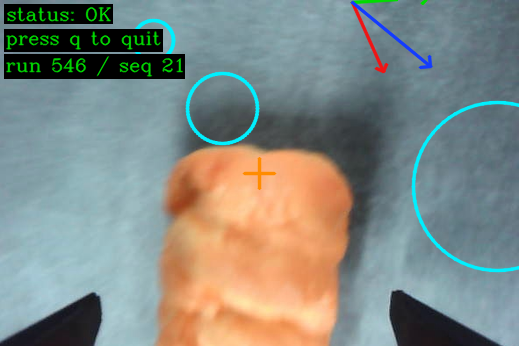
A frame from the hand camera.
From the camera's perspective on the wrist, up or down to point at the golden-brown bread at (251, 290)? up
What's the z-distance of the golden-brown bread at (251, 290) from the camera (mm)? approx. 104mm
